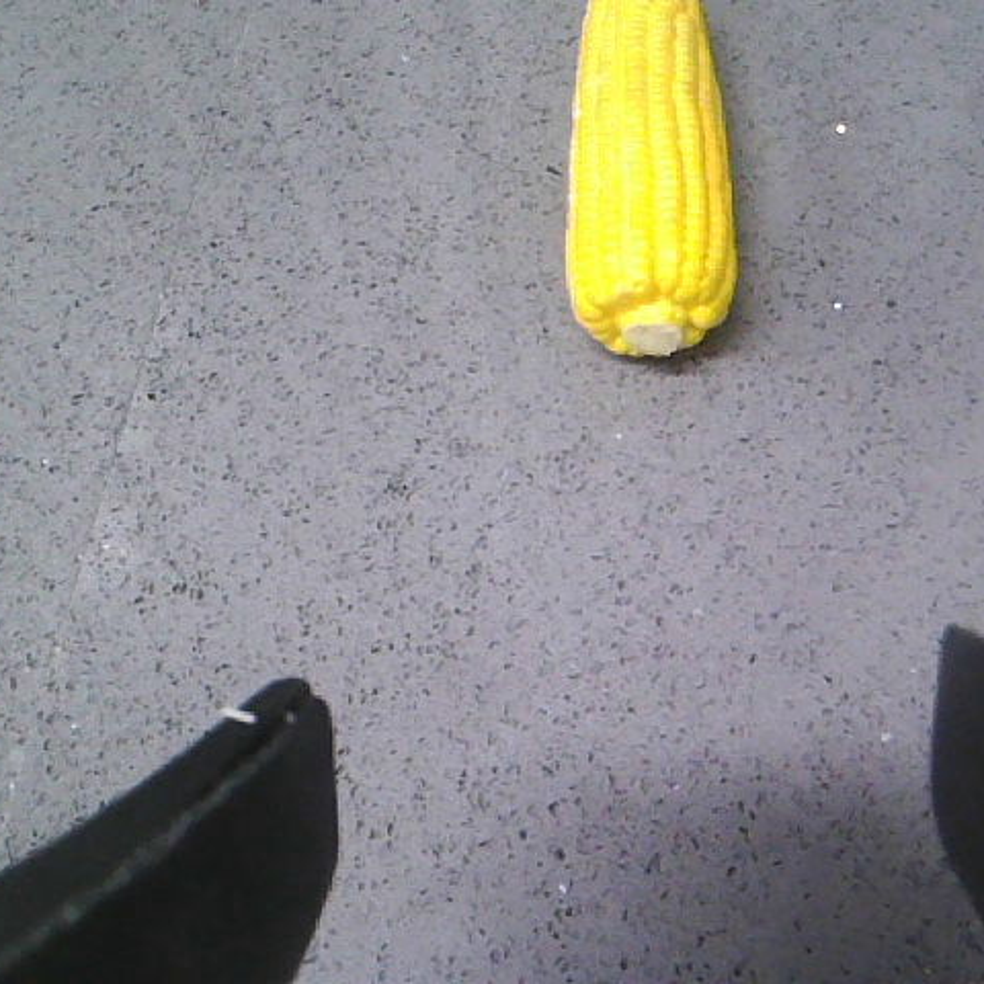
Calculate the gripper-frame translation, excluding approach, that aligns the gripper with the corn.
1: right by 0.5 centimetres, up by 3.1 centimetres 2: right by 0.5 centimetres, down by 3.1 centimetres
1
If we only count the gripper's forward direction, how far is the corn from the fingertips?
1: 10.4 centimetres 2: 20.0 centimetres
2
